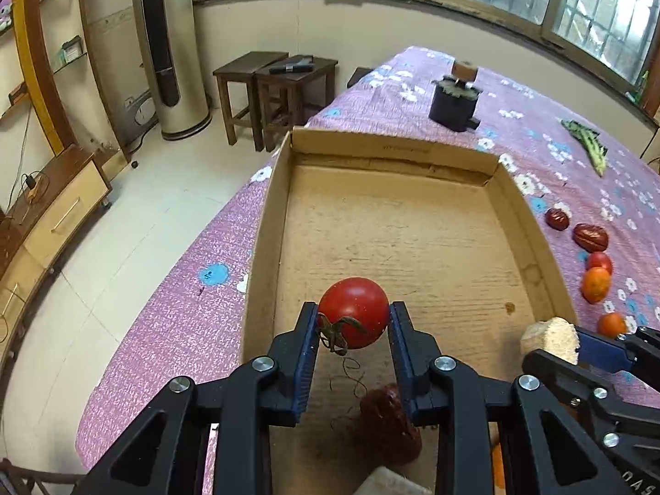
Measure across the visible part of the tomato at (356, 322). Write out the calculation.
Real size ≈ 2.8 cm
Opposite edges: (342, 280), (364, 346)
Size in the image = √((364 − 342)² + (346 − 280)²) = 70 px
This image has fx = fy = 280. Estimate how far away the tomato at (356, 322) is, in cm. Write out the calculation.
Depth = focal length × real size ÷ size in the image = 280 × 2.8 ÷ 70 = 11.2 cm
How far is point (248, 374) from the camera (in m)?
0.07
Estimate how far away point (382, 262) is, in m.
0.19
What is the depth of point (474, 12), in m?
0.88
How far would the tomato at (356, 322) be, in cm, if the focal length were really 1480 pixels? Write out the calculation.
Depth = focal length × real size ÷ size in the image = 1480 × 2.8 ÷ 70 = 59.2 cm
